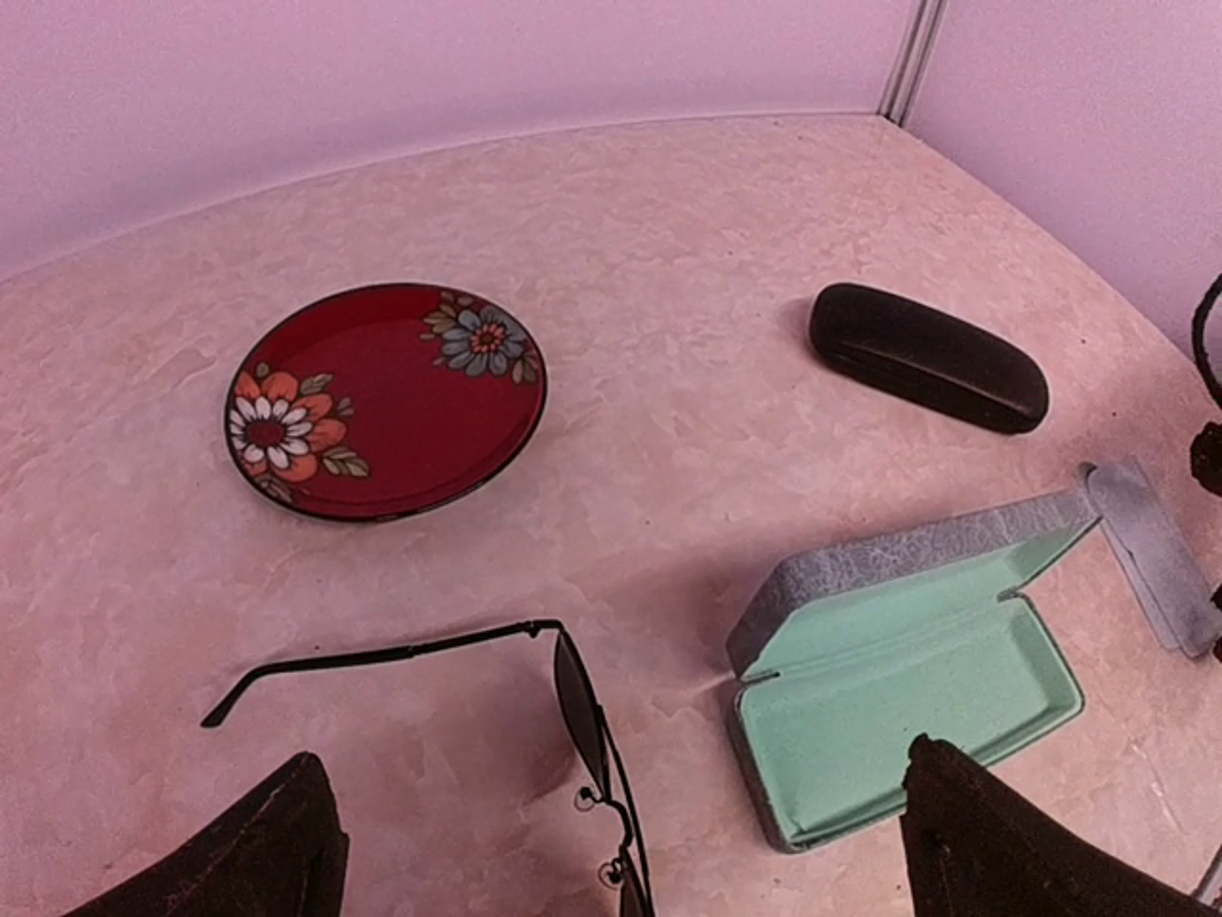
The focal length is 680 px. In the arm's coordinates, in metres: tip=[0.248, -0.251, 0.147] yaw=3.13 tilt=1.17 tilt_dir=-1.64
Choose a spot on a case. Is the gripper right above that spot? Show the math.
Case: pixel (951, 650)
Where the gripper would land: (565, 877)
Error right in the image: about 0.171 m
Error up in the image: about 0.087 m
Image right, in the arm's axes = (cos(yaw), sin(yaw)) = (cos(3.13), sin(3.13)) = (-1.000, 0.012)
Image up, in the arm's axes = (-sin(yaw), cos(yaw)) = (-0.012, -1.000)
Move = error right * image right + error up * image up = 0.171 * (-1.000, 0.012) + 0.087 * (-0.012, -1.000) = (-0.172, -0.085) m
Target = tip + move = (0.248, -0.251) + (-0.172, -0.085) = (0.076, -0.336) m
Distance to move = sqrt((-0.172)^2 + (-0.085)^2) = 0.192 m
Lined up (within 0.02 m)? 0.192 >= 0.02, so no
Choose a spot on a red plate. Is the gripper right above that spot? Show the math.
Red plate: pixel (388, 400)
Where the gripper would land: (565, 877)
Error right in the image: about -0.093 m
Error up in the image: about 0.208 m
Image right, in the arm's axes = (cos(yaw), sin(yaw)) = (cos(3.13), sin(3.13)) = (-1.000, 0.012)
Image up, in the arm's axes = (-sin(yaw), cos(yaw)) = (-0.012, -1.000)
Move = error right * image right + error up * image up = -0.093 * (-1.000, 0.012) + 0.208 * (-0.012, -1.000) = (0.091, -0.209) m
Target = tip + move = (0.248, -0.251) + (0.091, -0.209) = (0.339, -0.460) m
Distance to move = sqrt(0.091^2 + (-0.209)^2) = 0.228 m
Lined up (within 0.02 m)? 0.228 >= 0.02, so no
